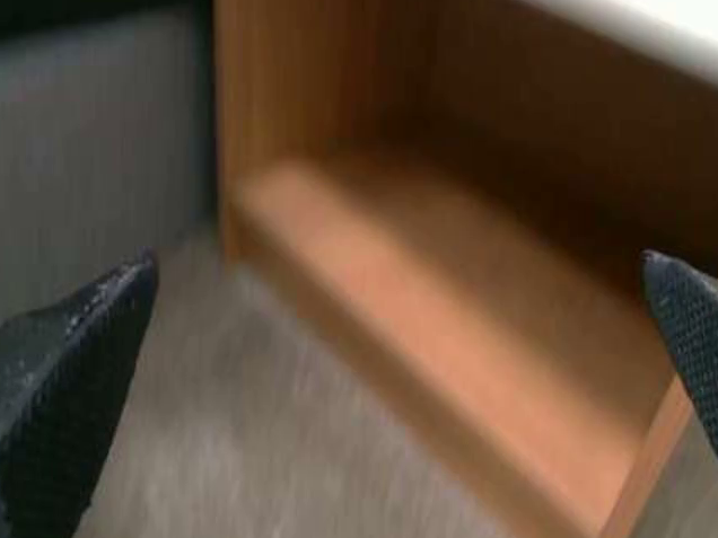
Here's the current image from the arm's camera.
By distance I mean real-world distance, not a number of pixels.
[request] Could you work out the distance between pixel 227,317 and pixel 323,108?
[reply] 21.4 cm
[request] Now find how far pixel 288,113 is from pixel 180,175.
[reply] 12.7 cm
[request] Find the depth of pixel 193,116.
[reply] 57.6 cm
[request] Where along the depth axis is pixel 227,317, counting from the camera?
[reply] 50.3 cm
[request] Guess how far pixel 288,113 is from the lens.
[reply] 58.3 cm
[request] What distance is pixel 323,108 from the camera at?
[reply] 60.9 cm
[request] dist pixel 343,256 to pixel 306,113?
[reply] 16.0 cm
